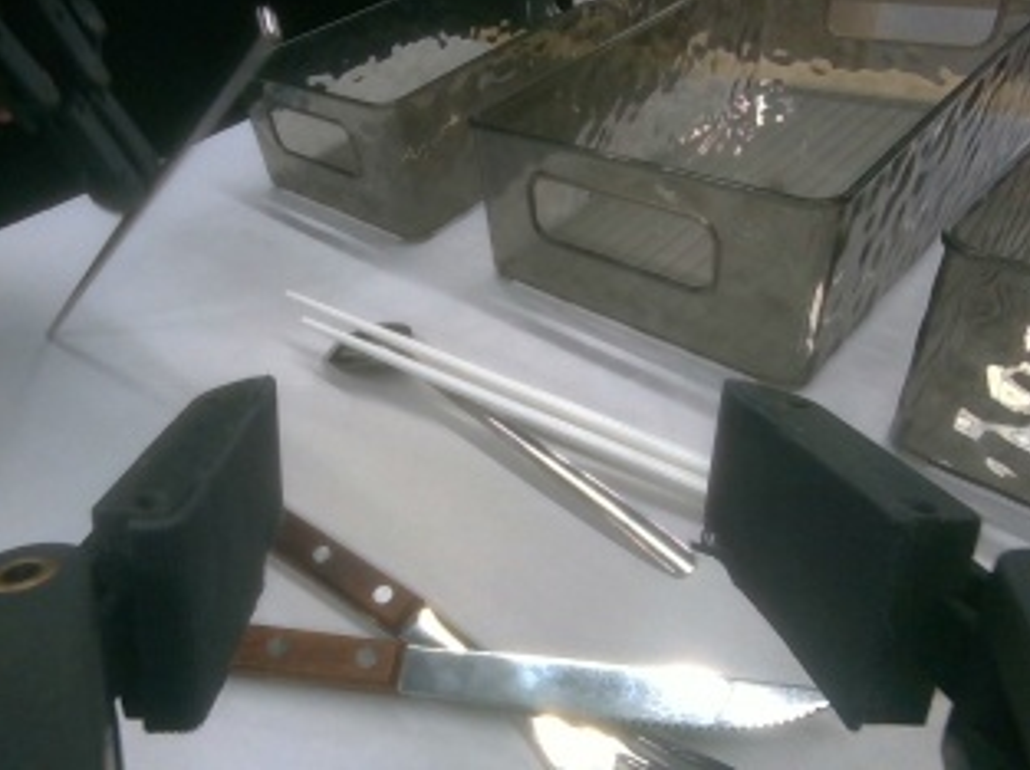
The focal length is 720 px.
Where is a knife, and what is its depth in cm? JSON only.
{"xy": [643, 695], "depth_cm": 18.2}
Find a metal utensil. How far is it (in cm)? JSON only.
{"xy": [659, 547], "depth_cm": 21.8}
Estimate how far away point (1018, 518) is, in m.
0.204
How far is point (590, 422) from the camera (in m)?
0.262
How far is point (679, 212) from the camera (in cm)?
24.3
